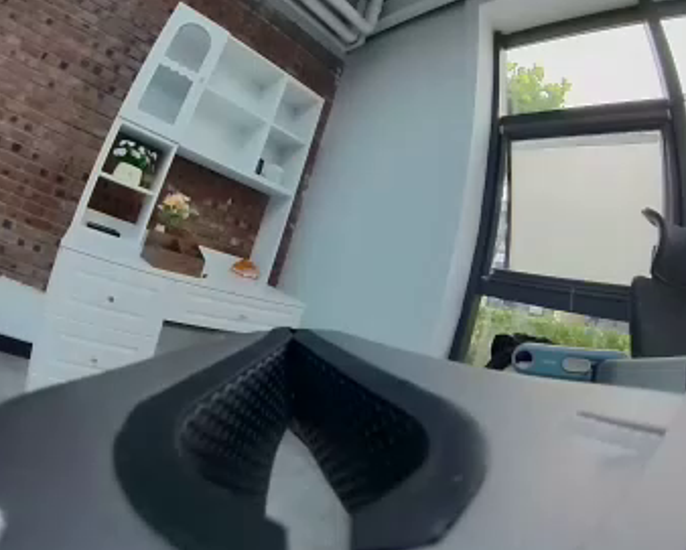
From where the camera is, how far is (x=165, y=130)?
1080 mm

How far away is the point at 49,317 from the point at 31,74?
46.81 inches

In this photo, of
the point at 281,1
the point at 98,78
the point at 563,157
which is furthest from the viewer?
the point at 281,1

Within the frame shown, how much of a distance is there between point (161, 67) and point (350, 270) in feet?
4.661

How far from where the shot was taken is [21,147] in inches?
33.98

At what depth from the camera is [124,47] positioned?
1.033 metres

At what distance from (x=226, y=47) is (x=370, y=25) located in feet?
3.475

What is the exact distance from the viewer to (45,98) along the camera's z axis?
0.862m

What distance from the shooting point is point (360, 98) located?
1.945 metres

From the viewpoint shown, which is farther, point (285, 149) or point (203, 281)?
point (285, 149)

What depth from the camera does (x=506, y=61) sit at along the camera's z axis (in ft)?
5.112

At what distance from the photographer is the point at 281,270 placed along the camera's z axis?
83.78 inches

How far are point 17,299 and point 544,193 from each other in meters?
2.686

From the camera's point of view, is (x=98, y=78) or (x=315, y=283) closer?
(x=98, y=78)

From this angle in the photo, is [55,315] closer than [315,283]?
Yes

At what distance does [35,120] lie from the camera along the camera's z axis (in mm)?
867

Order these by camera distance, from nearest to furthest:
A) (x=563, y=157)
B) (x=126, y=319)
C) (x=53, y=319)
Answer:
(x=53, y=319) → (x=126, y=319) → (x=563, y=157)

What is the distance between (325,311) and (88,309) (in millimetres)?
1219

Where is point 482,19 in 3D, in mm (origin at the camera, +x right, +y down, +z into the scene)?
(918, -1445, 1372)

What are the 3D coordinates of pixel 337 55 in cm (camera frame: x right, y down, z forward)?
(1.1, -176.0, 207.0)

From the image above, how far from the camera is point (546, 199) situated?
1466 millimetres

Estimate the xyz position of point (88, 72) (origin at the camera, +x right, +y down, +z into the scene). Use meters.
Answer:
(-1.257, -0.930, 0.957)

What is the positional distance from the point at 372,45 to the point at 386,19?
0.260 metres
